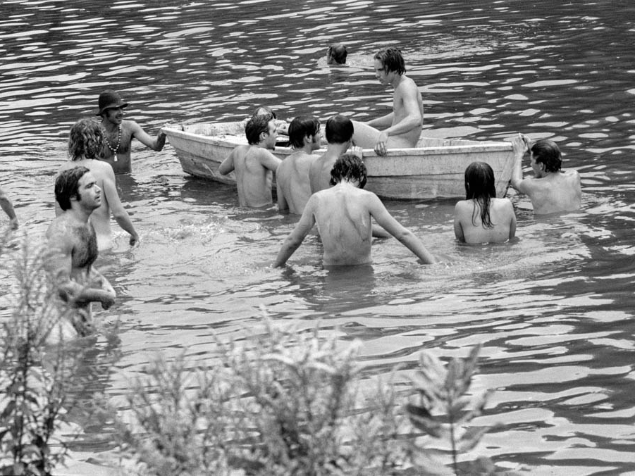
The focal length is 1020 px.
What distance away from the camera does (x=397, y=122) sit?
12757mm

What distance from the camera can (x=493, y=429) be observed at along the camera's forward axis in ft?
20.1

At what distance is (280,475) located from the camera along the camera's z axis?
3734mm

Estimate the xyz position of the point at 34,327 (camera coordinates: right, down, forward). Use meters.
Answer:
(-1.28, 0.41, 4.60)

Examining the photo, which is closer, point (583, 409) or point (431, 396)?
point (431, 396)

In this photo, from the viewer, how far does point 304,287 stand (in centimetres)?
940

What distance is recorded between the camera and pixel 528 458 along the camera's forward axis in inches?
225

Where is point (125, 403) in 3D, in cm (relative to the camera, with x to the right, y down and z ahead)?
(-129, 111, 683)

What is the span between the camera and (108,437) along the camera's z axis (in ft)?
20.6

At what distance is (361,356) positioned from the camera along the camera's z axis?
740cm

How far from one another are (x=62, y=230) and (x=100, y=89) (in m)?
11.0

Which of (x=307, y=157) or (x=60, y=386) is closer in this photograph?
(x=60, y=386)

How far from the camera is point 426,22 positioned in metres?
21.7

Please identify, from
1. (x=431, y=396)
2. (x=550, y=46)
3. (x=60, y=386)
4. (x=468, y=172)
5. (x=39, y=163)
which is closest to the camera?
(x=431, y=396)

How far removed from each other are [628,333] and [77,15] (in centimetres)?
2147

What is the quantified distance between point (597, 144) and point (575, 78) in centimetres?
336

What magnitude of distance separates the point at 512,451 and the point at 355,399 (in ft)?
7.43

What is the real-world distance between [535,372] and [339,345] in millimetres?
1513

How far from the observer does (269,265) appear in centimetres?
1015

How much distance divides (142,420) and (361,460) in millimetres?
883

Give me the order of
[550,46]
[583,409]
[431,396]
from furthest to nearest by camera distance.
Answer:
[550,46], [583,409], [431,396]

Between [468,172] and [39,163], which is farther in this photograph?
[39,163]

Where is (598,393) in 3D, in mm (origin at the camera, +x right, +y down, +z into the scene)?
(1787, 992, 6446)
